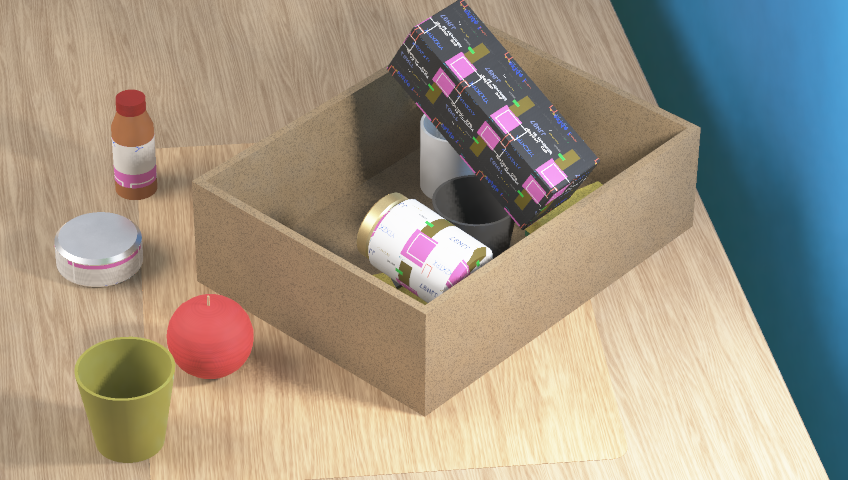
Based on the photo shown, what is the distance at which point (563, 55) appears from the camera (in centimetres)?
302.4

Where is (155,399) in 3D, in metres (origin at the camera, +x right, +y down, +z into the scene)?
(-0.237, 0.141, 2.437)

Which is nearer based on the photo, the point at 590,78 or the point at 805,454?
the point at 805,454

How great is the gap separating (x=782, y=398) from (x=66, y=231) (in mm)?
713

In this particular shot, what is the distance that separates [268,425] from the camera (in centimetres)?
252.5

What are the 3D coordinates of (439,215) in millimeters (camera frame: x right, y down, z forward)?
(15, -23, 2597)

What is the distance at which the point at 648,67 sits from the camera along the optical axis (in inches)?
131.07

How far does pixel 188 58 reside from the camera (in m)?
3.01

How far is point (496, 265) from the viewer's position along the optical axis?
2.52 meters

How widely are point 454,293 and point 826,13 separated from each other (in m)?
0.46

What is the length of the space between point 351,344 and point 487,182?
21.4 centimetres

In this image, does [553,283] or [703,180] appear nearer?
[553,283]

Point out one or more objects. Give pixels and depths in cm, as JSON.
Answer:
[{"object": "bottle", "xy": [133, 147], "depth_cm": 276.4}, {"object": "box", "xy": [492, 113], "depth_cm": 259.6}]

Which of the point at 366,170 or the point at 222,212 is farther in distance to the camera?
the point at 366,170

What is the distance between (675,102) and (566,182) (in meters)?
0.66

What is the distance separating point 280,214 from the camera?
2739 mm

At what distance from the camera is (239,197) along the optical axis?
2.68 meters

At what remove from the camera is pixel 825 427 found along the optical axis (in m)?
2.76
